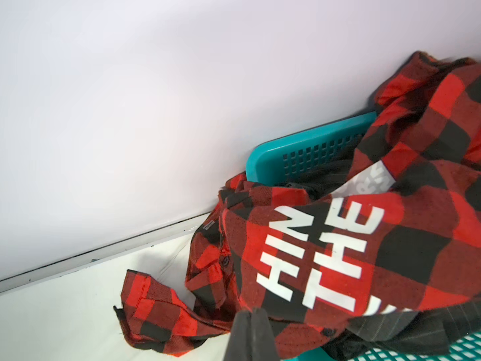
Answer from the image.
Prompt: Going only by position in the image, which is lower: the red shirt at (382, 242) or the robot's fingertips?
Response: The robot's fingertips are lower in the image.

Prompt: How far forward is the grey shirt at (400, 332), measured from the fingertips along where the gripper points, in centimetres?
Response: 6.8 centimetres more.

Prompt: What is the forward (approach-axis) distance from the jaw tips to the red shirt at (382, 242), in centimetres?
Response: Around 7.0 centimetres to go.

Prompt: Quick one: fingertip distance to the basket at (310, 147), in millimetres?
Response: approx 238 millimetres

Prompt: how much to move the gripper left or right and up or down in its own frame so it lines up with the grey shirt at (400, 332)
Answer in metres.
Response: It's 0.141 metres to the right and 0.112 metres down.

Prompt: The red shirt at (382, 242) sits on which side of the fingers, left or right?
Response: For the red shirt at (382, 242), it's right.

